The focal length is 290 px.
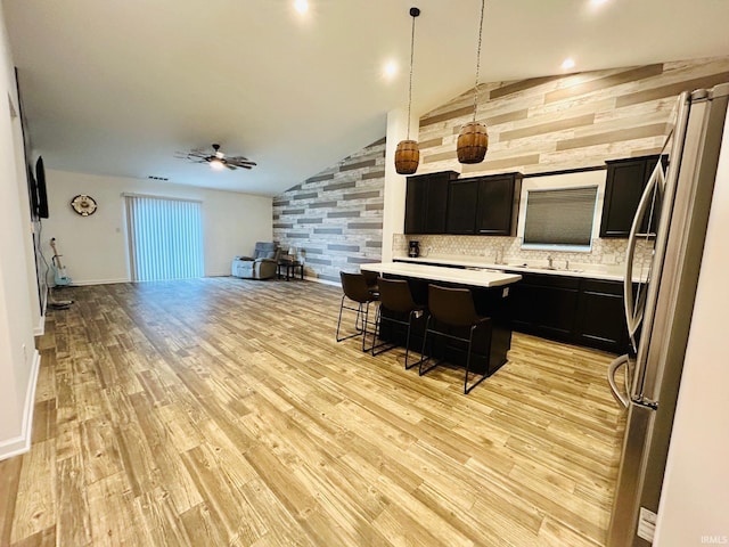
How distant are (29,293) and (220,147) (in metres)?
3.90

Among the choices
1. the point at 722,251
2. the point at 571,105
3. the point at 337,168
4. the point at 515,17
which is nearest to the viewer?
the point at 722,251

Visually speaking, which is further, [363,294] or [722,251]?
[363,294]

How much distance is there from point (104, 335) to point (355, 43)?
452cm

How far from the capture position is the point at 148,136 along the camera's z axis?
496cm

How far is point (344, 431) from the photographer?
6.20ft

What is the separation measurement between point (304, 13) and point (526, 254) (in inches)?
159

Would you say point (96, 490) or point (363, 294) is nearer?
point (96, 490)

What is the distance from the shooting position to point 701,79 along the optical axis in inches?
123

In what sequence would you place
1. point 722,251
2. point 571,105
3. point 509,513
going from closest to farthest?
point 722,251
point 509,513
point 571,105

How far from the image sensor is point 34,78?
3438 mm

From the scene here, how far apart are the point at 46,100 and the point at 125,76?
4.24ft

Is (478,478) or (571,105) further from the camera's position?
(571,105)

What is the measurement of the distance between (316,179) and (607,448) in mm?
7328

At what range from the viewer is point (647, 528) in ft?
3.33

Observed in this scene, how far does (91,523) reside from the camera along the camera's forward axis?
48.7 inches

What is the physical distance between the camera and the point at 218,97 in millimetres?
4168

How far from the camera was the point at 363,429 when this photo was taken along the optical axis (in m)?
1.92

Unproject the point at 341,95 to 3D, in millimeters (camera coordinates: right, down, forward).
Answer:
(-355, -2713, 4430)

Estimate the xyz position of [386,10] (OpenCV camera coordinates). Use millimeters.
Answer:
(224, -2648, 2936)

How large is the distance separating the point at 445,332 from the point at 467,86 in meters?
3.97

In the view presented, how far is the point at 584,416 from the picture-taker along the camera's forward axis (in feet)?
6.96

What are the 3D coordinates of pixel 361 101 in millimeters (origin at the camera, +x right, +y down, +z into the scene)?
(-46, -2743, 4656)
